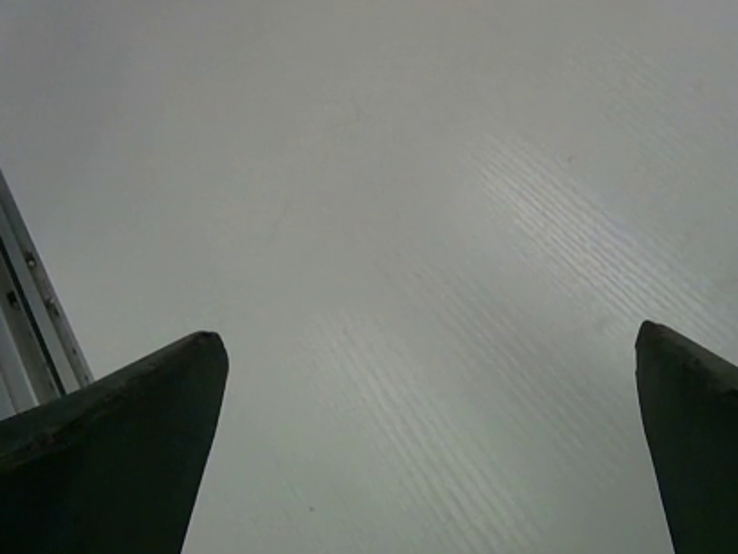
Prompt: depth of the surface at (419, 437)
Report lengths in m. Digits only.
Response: 0.332

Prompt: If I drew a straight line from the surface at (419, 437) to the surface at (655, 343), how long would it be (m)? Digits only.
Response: 0.214

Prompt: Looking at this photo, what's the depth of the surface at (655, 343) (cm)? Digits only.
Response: 12.9

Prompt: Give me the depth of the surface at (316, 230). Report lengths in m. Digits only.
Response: 0.399

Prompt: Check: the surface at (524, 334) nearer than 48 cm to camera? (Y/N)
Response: Y

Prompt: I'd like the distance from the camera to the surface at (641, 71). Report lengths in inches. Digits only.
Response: 12.9

